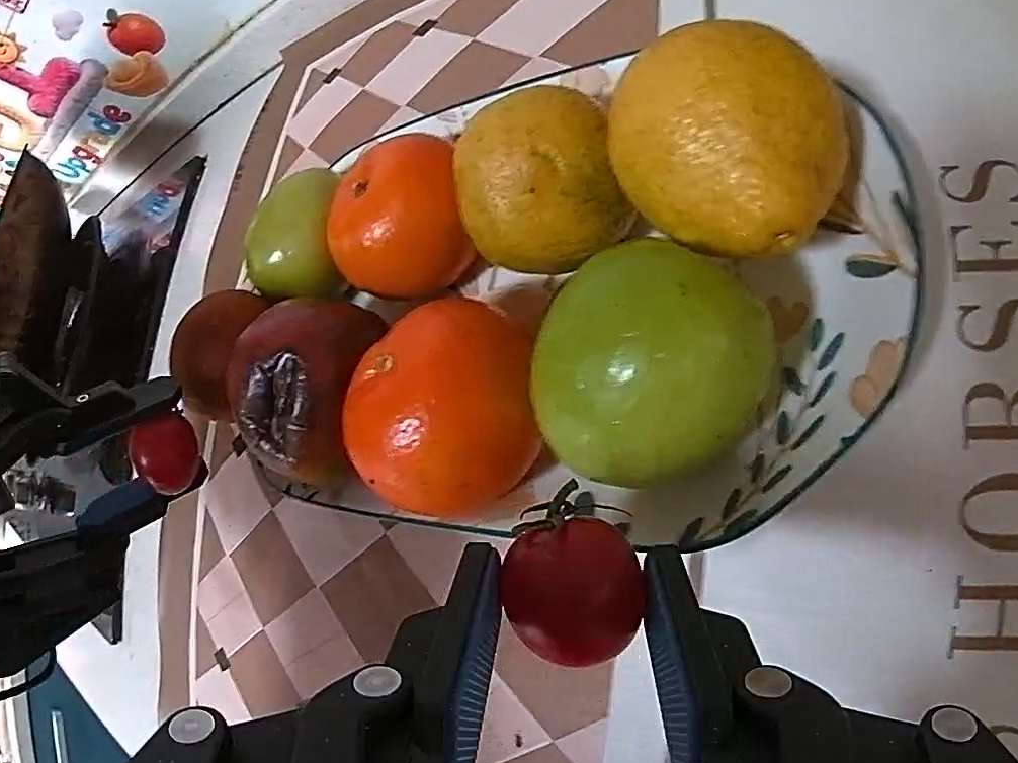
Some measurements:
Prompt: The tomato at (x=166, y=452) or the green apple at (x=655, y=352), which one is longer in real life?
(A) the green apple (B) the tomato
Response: A

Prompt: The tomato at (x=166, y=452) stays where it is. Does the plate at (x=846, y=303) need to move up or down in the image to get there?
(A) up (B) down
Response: B

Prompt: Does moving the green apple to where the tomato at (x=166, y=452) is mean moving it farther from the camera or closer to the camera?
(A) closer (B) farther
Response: B

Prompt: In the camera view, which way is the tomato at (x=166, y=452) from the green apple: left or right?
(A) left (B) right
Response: A

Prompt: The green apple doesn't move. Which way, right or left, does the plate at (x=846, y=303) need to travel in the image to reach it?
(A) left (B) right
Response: A

